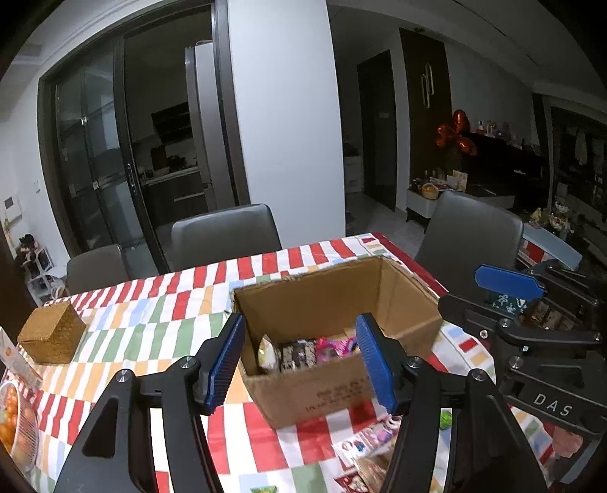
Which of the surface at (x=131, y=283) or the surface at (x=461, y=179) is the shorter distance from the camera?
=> Of the surface at (x=461, y=179) and the surface at (x=131, y=283), the one nearer the lens is the surface at (x=131, y=283).
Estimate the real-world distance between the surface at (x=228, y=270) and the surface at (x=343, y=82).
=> Between the surface at (x=228, y=270) and the surface at (x=343, y=82), the distance is 3536mm.
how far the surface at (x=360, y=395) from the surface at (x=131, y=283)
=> Measured point to point, the surface at (x=360, y=395) and the surface at (x=131, y=283) are 716mm apart.
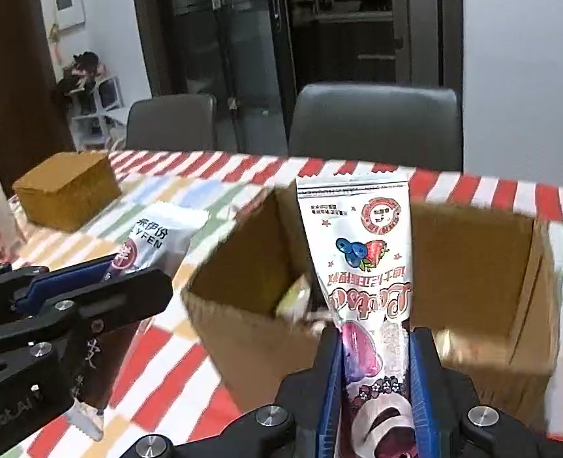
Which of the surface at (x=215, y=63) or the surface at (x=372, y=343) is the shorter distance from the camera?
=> Of the surface at (x=372, y=343) and the surface at (x=215, y=63), the one nearer the lens is the surface at (x=372, y=343).
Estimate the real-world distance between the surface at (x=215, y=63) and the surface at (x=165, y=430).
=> Between the surface at (x=215, y=63) and the surface at (x=165, y=430), the distance is 1812mm.
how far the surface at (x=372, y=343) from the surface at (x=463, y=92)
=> Measured point to point, the surface at (x=372, y=343) and the surface at (x=463, y=92) are 1343mm apart.
